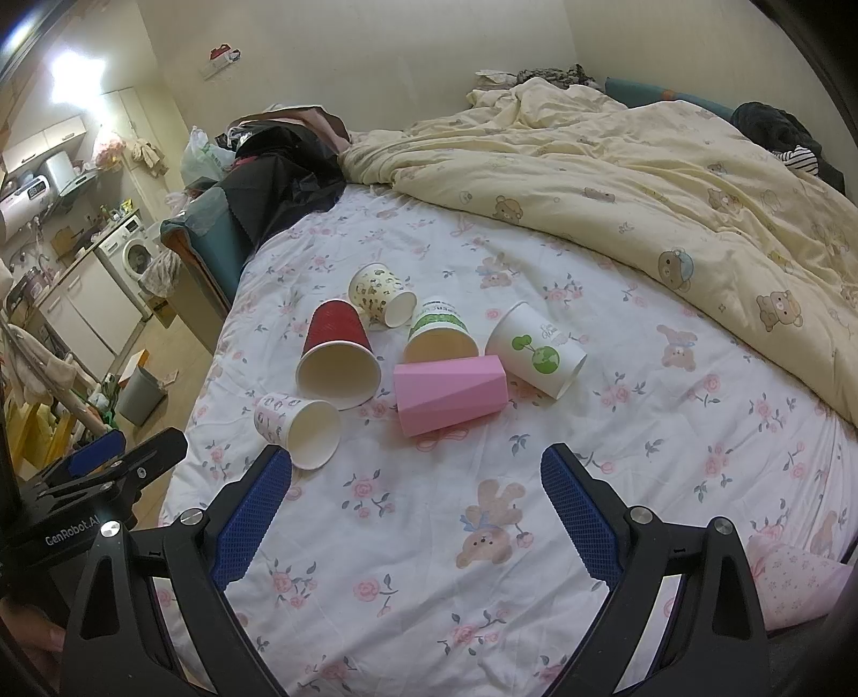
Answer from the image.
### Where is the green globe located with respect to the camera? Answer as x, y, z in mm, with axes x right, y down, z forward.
[112, -2, 277]

